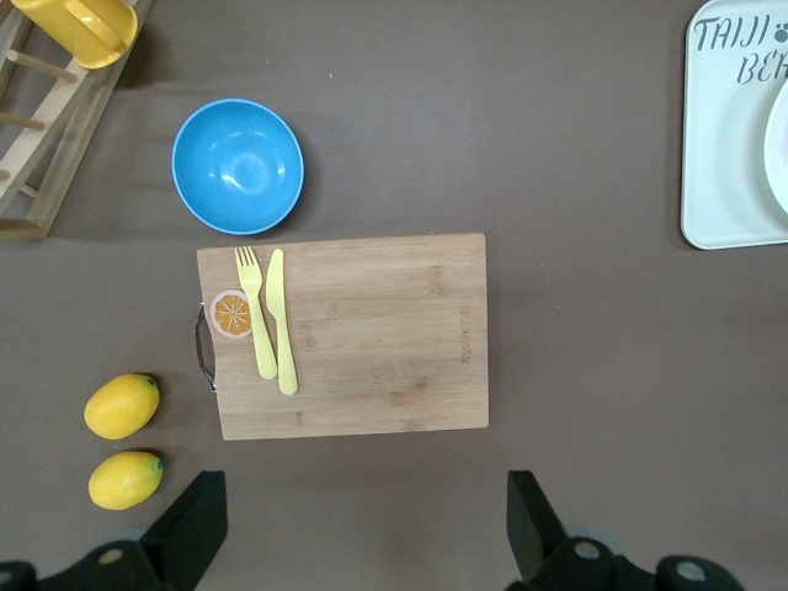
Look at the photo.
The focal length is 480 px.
Does the orange at column 230, row 319 fit in 10 cm of space side to side? Answer yes or no. yes
